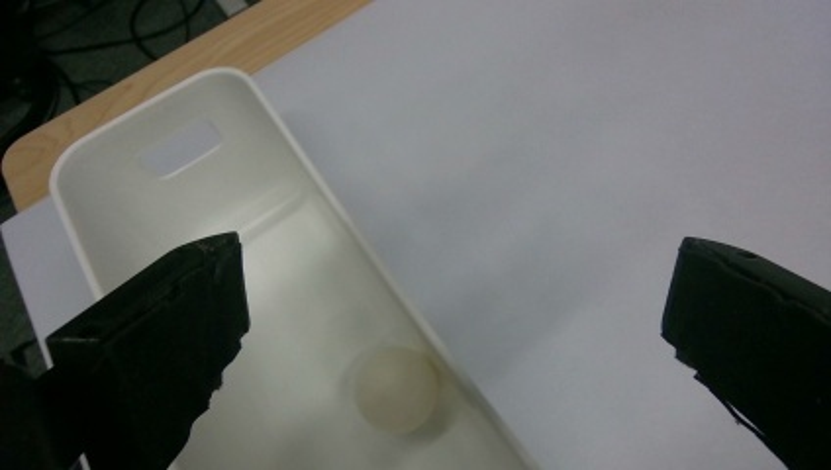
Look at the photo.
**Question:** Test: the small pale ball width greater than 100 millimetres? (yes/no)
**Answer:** no

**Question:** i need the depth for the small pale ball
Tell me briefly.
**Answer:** Seen from the camera, the small pale ball lies at a depth of 207 millimetres.

